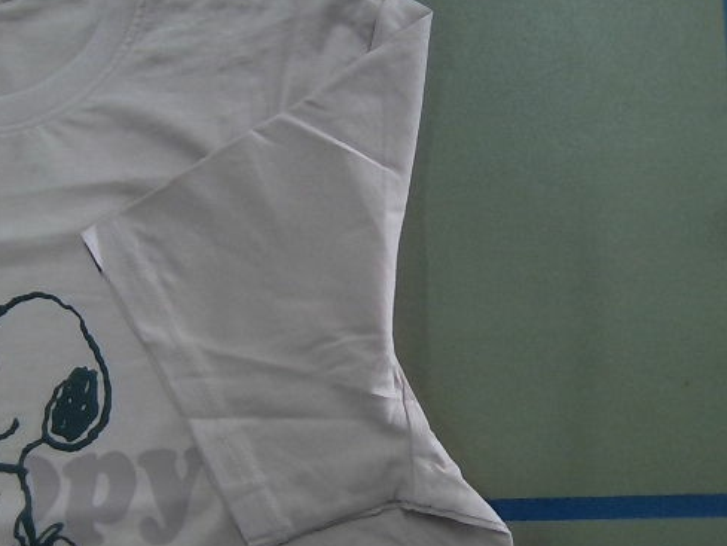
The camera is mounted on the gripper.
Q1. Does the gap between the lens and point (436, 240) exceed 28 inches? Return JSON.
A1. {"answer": false}

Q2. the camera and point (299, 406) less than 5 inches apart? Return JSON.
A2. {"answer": false}

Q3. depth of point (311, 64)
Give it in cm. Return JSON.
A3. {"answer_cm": 33.9}

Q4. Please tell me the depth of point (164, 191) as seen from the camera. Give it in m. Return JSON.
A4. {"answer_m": 0.340}

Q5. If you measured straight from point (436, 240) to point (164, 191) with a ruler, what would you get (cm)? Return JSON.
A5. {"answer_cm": 13.5}

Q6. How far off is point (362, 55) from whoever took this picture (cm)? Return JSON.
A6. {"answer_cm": 33.5}

